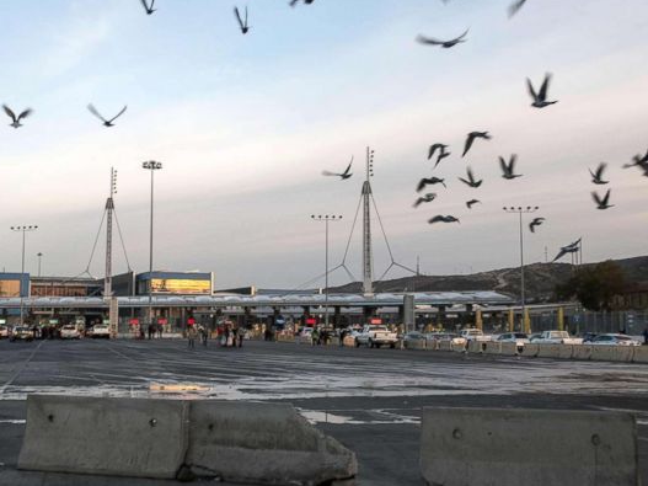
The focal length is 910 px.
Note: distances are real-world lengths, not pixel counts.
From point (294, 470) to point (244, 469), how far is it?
0.58 metres

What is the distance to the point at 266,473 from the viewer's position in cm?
962

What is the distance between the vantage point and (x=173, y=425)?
10.0 m

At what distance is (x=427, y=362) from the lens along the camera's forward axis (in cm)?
4304

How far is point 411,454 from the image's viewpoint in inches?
462

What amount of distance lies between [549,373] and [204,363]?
13935 mm

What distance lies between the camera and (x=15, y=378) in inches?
1056

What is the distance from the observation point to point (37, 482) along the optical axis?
9.64 meters

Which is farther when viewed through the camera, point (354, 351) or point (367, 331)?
point (367, 331)

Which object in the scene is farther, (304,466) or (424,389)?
(424,389)

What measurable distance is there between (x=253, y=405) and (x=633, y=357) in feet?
123

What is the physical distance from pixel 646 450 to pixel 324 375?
17715 millimetres

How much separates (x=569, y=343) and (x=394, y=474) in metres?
44.7

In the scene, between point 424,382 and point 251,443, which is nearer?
point 251,443

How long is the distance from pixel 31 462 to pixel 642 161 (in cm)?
1591

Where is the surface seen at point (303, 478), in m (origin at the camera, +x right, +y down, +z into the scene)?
(-0.22, 2.42, 9.44)

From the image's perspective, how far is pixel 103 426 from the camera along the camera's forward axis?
33.7 feet

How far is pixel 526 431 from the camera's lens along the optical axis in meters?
8.96

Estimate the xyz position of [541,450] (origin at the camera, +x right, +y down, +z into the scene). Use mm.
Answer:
(2091, 2001, 8900)

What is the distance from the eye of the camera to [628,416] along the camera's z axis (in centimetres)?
863

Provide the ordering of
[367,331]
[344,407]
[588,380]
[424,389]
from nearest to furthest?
[344,407] < [424,389] < [588,380] < [367,331]

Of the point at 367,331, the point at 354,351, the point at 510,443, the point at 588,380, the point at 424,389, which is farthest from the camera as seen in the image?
the point at 367,331

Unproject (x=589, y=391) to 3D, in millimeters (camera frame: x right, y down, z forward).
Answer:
(6650, 3732, 23189)
